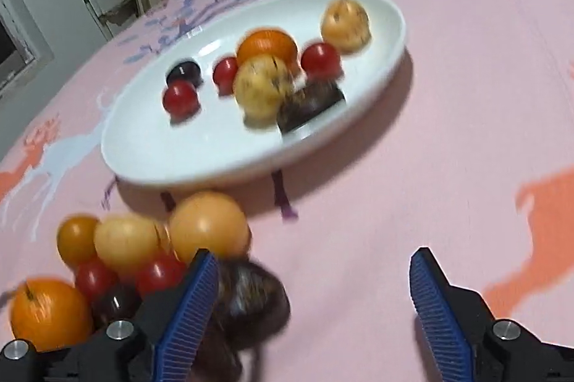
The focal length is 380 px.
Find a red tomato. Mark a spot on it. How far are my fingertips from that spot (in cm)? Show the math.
Where the fingertips would meet: pixel (319, 264), depth ~ 12.9 cm
Red tomato: pixel (321, 60), depth ~ 26.0 cm
Forward = object depth - fingertip depth = 26.0 - 12.9 = 13.1 cm
Right of the fingertips ~ 0.3 cm
Down from the fingertips ~ -10.6 cm
Total distance = sqrt(forward**2 + right**2 + down**2) = sqrt(13.1**2 + 0.3**2 + (-10.6)**2) = 16.9 cm
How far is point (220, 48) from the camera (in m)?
0.37
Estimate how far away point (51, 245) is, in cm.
24.4
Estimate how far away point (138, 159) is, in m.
0.27
